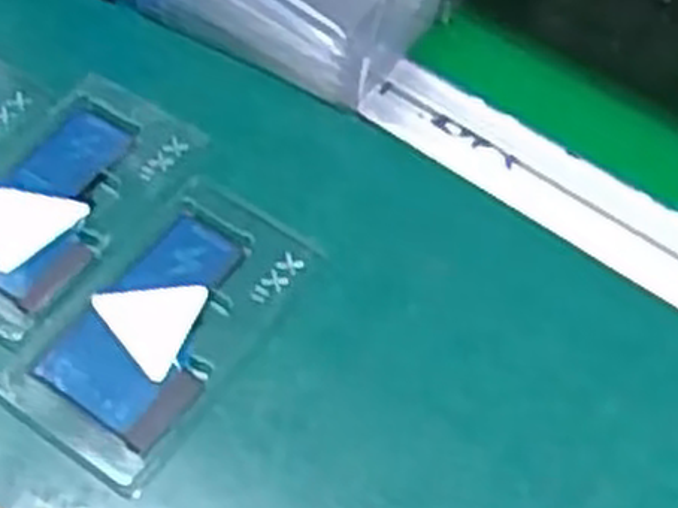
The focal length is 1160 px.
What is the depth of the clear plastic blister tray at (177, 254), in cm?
46.8
